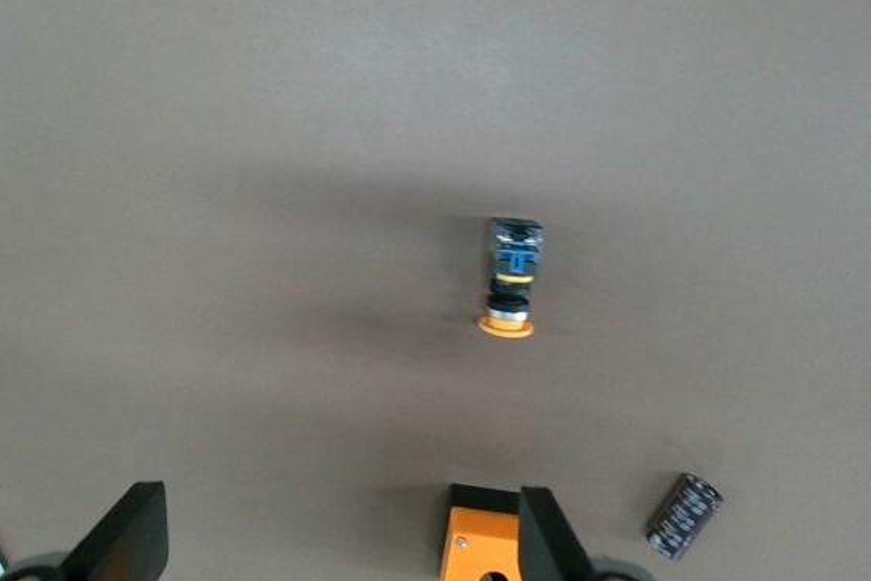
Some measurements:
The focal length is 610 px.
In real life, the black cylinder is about 6.6 centimeters long.
